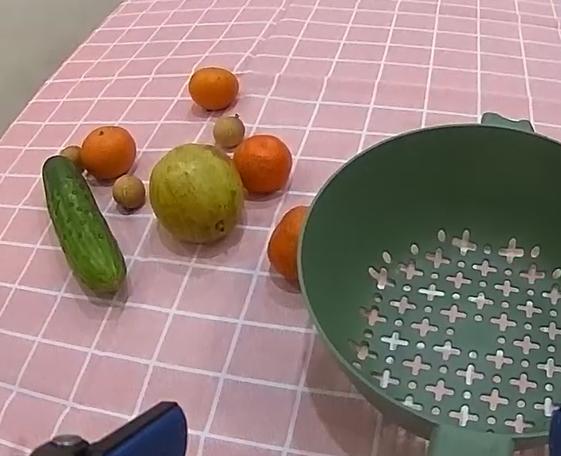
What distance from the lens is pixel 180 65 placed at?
578 mm

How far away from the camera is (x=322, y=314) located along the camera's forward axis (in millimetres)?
270

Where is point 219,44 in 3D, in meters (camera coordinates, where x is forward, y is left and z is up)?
(0.596, 0.071, 0.201)

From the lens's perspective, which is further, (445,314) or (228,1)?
(228,1)

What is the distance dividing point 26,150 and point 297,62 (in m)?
0.283

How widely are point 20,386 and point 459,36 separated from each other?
52.2 centimetres

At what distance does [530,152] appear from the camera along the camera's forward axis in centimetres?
32.0

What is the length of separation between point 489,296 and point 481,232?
0.153 feet

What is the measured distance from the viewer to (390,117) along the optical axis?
1.539ft

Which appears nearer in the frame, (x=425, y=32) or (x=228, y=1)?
(x=425, y=32)

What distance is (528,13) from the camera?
23.10 inches

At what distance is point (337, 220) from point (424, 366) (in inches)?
3.89

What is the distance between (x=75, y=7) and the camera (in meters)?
0.779

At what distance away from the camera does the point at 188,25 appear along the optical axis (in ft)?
2.110

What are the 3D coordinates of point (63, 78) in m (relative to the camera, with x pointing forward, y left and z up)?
(0.609, 0.256, 0.175)

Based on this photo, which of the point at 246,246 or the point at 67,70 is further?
the point at 67,70

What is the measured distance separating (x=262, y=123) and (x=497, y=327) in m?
0.267

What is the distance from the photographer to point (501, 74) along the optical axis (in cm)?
50.1

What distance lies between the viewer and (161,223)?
1.250 feet

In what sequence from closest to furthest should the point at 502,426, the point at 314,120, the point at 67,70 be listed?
1. the point at 502,426
2. the point at 314,120
3. the point at 67,70

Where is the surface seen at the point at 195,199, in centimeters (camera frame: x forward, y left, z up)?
(36.0, 5.5, 1.9)

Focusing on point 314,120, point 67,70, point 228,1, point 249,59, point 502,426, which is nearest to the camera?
point 502,426

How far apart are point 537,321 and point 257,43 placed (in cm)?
41.4
